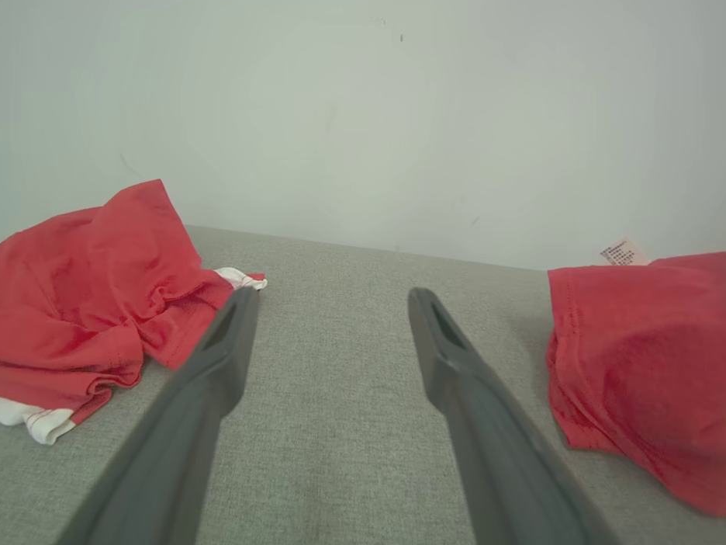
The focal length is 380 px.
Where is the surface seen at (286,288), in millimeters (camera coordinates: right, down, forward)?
(-72, 15, 350)

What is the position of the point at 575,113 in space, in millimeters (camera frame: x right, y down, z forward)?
(326, -243, 612)

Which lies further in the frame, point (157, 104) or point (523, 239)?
point (523, 239)

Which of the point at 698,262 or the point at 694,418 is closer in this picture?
the point at 694,418

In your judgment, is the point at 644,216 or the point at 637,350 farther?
the point at 644,216

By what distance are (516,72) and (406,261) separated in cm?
34.9

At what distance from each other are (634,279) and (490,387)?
0.890 ft

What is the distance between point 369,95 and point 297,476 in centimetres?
53.8

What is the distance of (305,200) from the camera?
0.640m

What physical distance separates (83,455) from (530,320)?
0.371m

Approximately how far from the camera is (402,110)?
1.934 feet

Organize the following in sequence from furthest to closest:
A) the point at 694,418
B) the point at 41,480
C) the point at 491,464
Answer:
1. the point at 694,418
2. the point at 41,480
3. the point at 491,464

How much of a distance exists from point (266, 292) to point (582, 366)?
0.823 feet

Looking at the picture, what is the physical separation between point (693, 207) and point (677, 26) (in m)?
0.300

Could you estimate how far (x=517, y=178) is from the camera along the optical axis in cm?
65.2

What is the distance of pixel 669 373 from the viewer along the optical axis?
22.5 cm

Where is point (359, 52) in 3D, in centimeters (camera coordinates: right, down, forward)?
(-0.5, -31.8, 55.0)

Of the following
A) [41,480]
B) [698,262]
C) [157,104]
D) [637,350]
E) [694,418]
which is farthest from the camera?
[157,104]

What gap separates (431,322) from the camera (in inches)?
3.64

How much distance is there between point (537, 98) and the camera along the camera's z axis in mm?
598

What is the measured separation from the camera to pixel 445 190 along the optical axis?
25.67 inches

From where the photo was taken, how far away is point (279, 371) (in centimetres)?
25.5

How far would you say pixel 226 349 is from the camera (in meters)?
0.078
